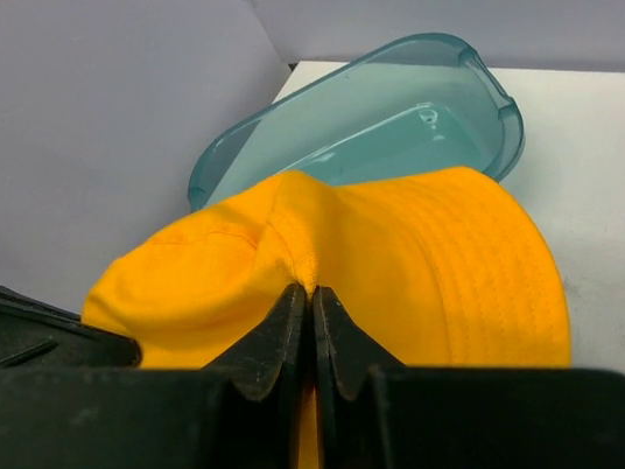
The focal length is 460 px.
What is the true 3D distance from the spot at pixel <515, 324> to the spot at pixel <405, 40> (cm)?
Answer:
Looks like 44.5 centimetres.
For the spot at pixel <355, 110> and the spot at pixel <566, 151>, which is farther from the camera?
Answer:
The spot at pixel <355, 110> is more distant.
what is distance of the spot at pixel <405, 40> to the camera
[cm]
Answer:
53.5 centimetres from the camera.
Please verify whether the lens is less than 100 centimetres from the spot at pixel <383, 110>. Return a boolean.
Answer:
true
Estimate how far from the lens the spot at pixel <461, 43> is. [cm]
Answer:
49.0 centimetres from the camera.
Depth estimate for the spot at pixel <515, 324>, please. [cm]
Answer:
17.7 centimetres.
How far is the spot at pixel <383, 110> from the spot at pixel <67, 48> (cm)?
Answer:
About 38.7 centimetres apart.
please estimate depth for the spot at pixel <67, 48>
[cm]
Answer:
Looks like 52.4 centimetres.
